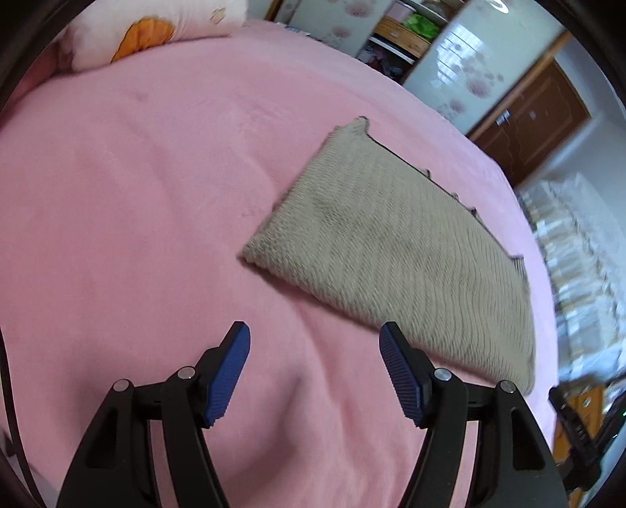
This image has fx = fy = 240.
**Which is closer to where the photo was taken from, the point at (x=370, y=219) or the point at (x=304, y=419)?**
point at (x=304, y=419)

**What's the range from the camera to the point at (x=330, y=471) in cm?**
10.7

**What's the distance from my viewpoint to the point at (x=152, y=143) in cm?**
16.1

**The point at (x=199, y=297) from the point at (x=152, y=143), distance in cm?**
15.5

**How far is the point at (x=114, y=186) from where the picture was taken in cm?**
13.2

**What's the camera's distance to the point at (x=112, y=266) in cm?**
11.3

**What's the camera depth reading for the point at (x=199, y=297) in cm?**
12.9

